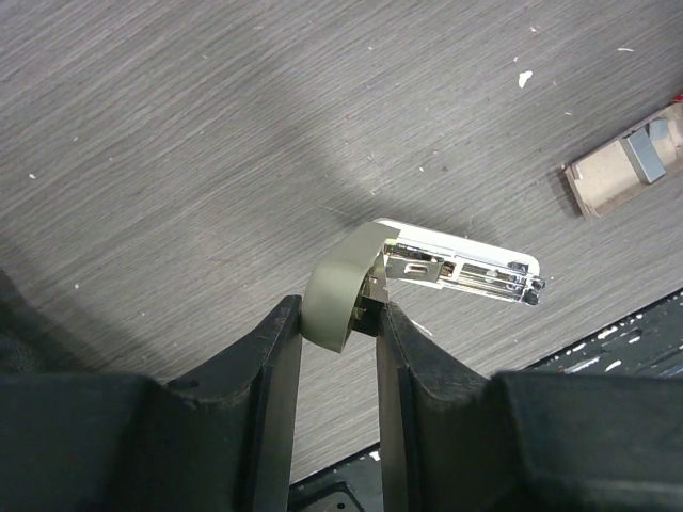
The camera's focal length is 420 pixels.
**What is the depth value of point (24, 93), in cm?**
23.9 cm

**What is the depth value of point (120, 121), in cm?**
24.7 cm

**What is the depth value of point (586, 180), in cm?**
27.7 cm

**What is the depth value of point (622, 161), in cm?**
27.5 cm

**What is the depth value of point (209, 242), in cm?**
27.2 cm

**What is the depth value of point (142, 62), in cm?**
23.9 cm

